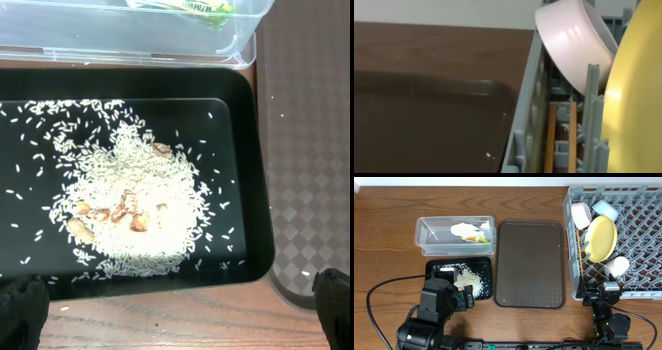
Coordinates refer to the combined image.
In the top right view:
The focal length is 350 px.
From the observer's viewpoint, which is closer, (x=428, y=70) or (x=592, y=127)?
(x=592, y=127)

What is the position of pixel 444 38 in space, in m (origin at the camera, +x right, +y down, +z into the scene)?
(-0.099, -0.078, 0.588)

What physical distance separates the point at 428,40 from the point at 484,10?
10.4 centimetres

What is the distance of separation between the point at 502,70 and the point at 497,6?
155mm

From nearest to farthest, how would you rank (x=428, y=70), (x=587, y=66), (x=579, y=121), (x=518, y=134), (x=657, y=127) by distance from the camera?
(x=518, y=134), (x=657, y=127), (x=587, y=66), (x=579, y=121), (x=428, y=70)

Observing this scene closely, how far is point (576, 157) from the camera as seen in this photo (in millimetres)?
321

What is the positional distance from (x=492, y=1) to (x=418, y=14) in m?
0.133

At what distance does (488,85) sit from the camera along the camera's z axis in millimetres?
445

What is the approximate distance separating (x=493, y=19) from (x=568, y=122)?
294 mm

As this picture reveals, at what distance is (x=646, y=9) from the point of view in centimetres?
28.4

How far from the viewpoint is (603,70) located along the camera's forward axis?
339 mm

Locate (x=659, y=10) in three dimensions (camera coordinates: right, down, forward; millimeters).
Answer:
(124, -63, 273)

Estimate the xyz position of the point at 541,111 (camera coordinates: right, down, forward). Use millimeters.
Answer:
(31, 22, 324)

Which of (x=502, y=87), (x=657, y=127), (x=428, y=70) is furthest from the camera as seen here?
(x=428, y=70)

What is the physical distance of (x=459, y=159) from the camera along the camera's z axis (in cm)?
35.0

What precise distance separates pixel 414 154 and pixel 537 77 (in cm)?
15.1

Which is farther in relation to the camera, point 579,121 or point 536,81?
point 579,121

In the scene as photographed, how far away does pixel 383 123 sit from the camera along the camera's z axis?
404 mm

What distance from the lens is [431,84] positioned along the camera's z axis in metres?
0.459

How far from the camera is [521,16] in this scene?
1.958 ft

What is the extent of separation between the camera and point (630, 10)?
44.3cm

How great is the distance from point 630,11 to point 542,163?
24.7 centimetres
